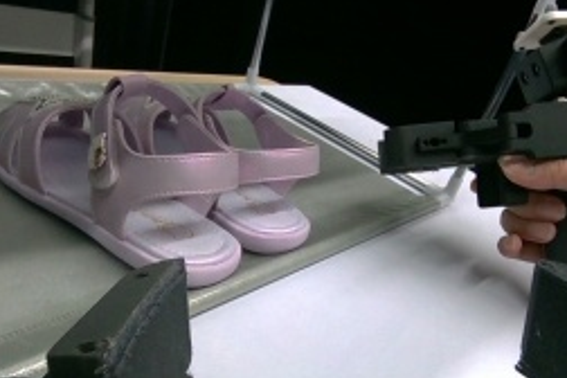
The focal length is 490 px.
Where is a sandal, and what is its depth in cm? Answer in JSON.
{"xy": [138, 201], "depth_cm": 21.0}
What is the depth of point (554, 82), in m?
0.29
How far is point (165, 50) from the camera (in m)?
1.76
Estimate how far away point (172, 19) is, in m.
1.71
